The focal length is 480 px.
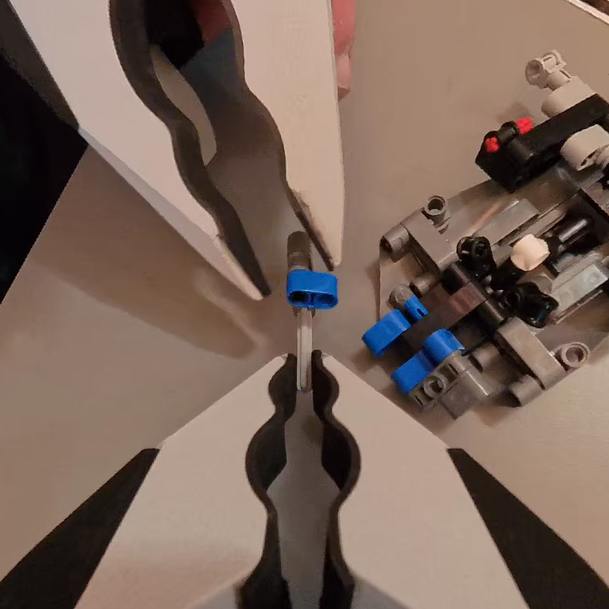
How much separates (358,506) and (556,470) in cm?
9.8

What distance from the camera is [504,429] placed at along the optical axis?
0.149m

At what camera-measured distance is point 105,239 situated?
21.3cm

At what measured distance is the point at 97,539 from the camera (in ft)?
0.224

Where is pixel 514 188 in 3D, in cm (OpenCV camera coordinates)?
(6.6, -3.3, 16.0)

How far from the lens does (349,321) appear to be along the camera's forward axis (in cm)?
17.5

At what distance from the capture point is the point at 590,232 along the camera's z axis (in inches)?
6.32

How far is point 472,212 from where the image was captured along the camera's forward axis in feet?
0.561

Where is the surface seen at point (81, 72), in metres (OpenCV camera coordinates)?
(-0.054, -0.053, 0.132)

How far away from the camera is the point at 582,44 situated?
0.634 feet

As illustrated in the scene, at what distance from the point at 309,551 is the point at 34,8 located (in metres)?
0.166

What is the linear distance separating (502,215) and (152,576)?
15.2 cm

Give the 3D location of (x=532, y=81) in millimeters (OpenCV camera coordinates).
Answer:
(76, -69, 176)

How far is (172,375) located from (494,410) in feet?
0.389

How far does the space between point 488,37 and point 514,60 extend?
0.014 metres

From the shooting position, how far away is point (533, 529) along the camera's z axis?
0.071 metres

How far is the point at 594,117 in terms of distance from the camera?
15.9 cm
